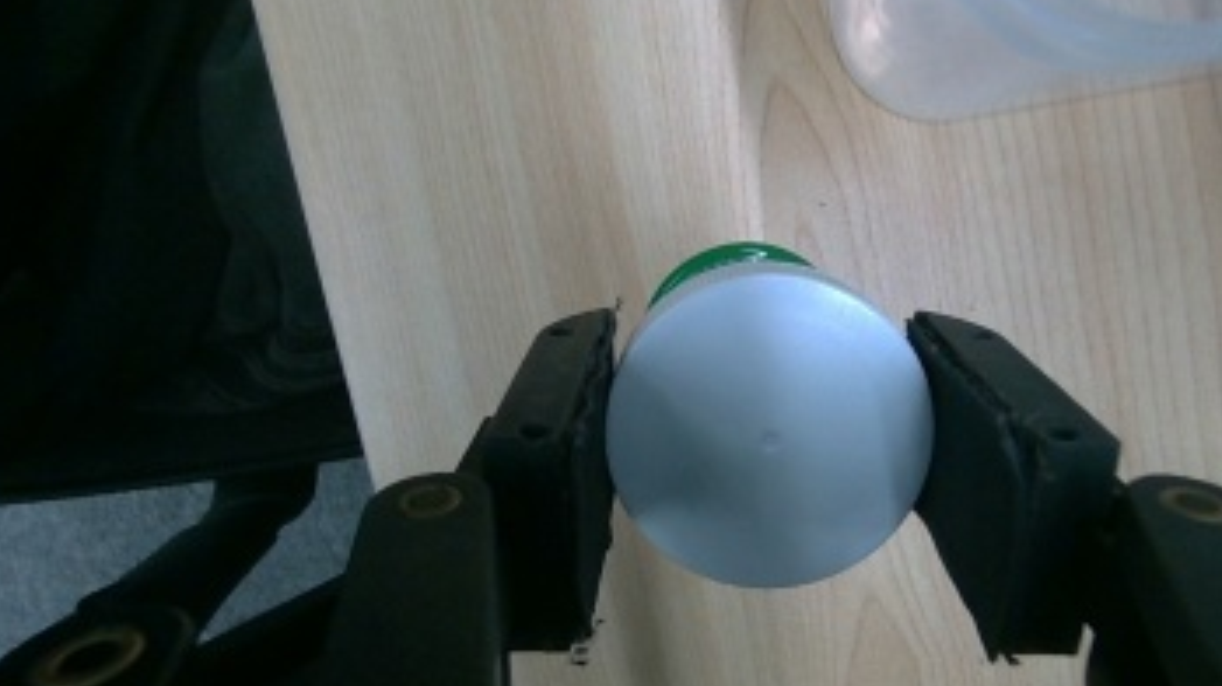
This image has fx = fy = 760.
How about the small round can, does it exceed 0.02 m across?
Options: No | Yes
Yes
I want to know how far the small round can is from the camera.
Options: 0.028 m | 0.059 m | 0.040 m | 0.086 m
0.086 m
